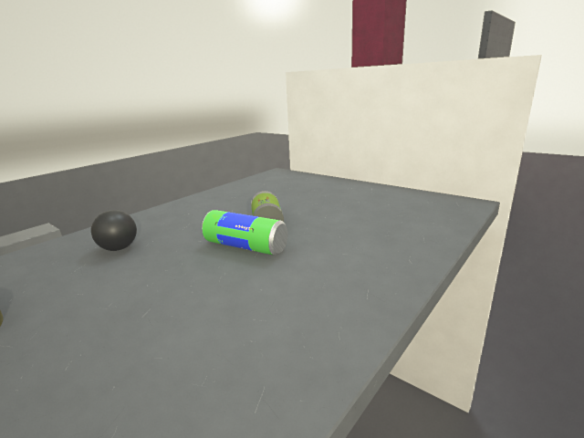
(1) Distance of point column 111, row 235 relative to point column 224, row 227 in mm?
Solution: 173 millimetres
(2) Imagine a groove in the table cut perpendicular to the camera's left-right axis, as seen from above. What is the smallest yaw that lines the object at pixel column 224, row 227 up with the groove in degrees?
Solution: 61 deg
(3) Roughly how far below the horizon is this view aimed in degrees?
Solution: 22 deg
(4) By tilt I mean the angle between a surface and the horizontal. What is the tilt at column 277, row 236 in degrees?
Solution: 89 deg
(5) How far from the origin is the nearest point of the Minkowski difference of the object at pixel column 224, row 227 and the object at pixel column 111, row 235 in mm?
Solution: 109 millimetres
